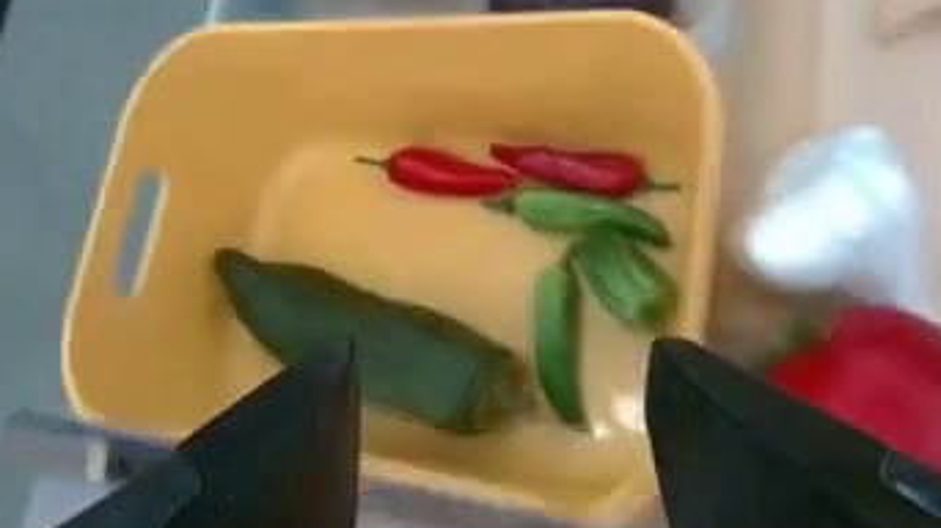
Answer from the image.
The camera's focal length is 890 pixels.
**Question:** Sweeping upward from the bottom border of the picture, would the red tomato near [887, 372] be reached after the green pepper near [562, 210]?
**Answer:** No

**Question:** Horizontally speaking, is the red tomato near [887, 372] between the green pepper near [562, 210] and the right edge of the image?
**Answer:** Yes

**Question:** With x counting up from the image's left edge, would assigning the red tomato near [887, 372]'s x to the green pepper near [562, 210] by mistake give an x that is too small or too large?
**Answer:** Too large

